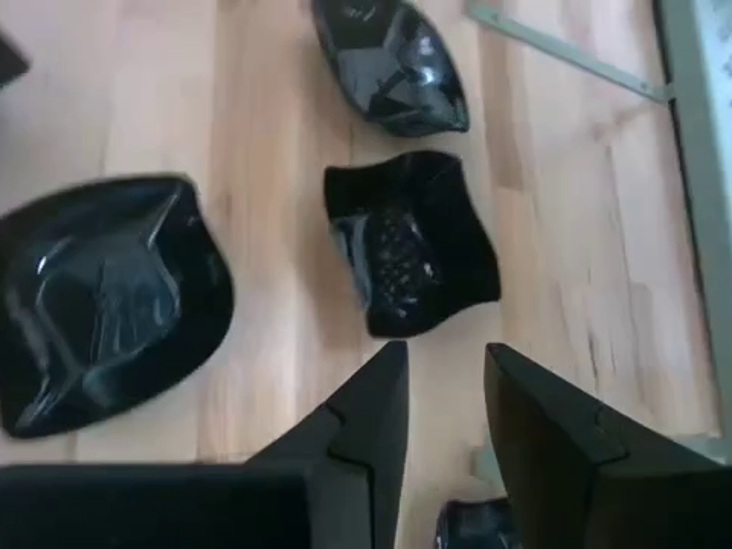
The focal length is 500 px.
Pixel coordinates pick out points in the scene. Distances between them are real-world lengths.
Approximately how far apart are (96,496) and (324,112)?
0.27m

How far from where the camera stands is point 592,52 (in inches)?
15.98

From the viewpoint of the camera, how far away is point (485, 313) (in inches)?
11.72

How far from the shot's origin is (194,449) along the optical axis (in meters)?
0.21

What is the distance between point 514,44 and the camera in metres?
0.36

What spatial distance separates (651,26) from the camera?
46.0 cm

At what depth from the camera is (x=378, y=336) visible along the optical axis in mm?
227

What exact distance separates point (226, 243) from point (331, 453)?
19.5 cm

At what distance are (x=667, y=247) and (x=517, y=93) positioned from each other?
18.1cm

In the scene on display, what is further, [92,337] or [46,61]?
[46,61]

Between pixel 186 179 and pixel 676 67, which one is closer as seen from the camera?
pixel 676 67

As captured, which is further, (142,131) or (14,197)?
(142,131)

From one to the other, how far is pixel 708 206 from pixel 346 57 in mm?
185

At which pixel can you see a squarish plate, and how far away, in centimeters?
(415, 243), 26.5 centimeters

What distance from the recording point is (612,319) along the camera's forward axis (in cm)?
34.5

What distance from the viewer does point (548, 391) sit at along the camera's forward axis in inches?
3.09

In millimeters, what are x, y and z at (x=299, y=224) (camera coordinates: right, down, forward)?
(-34, -26, 259)

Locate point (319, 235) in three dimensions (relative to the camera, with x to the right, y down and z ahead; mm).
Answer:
(-24, -20, 263)
